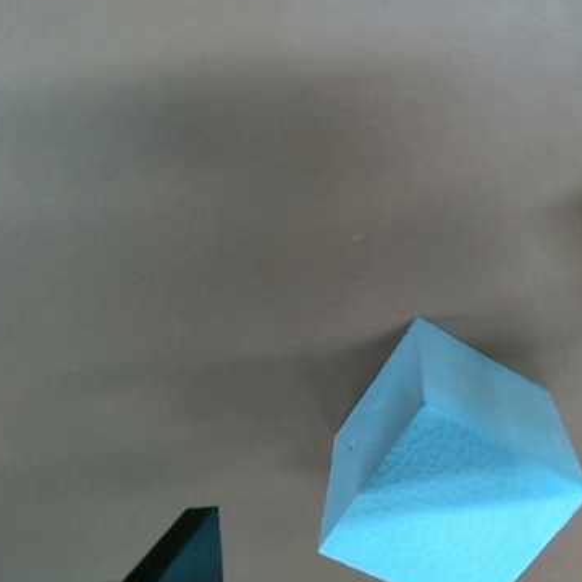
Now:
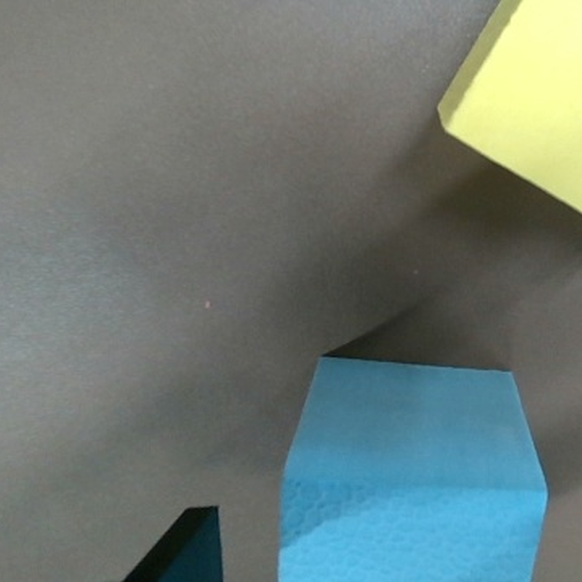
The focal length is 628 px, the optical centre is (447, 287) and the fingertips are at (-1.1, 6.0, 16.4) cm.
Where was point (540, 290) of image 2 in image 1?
out of view
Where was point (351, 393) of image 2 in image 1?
[449, 358]
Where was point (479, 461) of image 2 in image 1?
[544, 449]
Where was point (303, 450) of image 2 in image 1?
[432, 389]
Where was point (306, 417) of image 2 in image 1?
[422, 363]
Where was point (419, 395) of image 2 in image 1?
[493, 380]
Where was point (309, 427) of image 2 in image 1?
[431, 373]
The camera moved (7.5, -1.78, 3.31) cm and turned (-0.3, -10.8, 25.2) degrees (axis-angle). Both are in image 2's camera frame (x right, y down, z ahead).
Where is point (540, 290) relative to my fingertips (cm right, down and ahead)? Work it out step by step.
Same point in image 1: out of view, so can't triangulate
Depth ~ 18.5 cm
Right of the camera = (x - centre x) * depth / focal length = (540 - 447) * 18.5 / 628 = 2.7 cm
Down from the camera = (y - centre y) * depth / focal length = (290 - 287) * 18.5 / 628 = 0.1 cm
From the fingertips = (right, down, depth) - fingertips = (2.7, 0.1, 18.5) - (-1.1, 6.0, 16.4) = (3.8, -5.9, 2.1) cm
Is that point where the fingertips would close? no
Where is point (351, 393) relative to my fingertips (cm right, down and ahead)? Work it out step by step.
Same point in image 1: (449, 358)
Lens distortion: small
With the camera's turn undone = (449, 358) rotated by (0.3, 10.8, -25.2) degrees = (595, 322)
Parallax in x = 595 - 351 = 244 px
Pixels from centre = 595 - 447 = 148 px
Depth = (focal length * move right - pixels from centre * move ahead) / parallax = (628 * 7.5 - 148 * 3.31) / 244 = (4710 - 489.88) / 244 = 4220.12 / 244 = 17.3 cm
Right of the camera = (x - centre x) * depth / focal length = (351 - 447) * 17.3 / 628 = -2.6 cm
Down from the camera = (y - centre y) * depth / focal length = (393 - 287) * 17.3 / 628 = 2.9 cm
From the fingertips = (right, down, depth) - fingertips = (-2.6, 2.9, 17.3) - (-1.1, 6.0, 16.4) = (-1.5, -3.1, 0.9) cm
Is that point where the fingertips would close? no
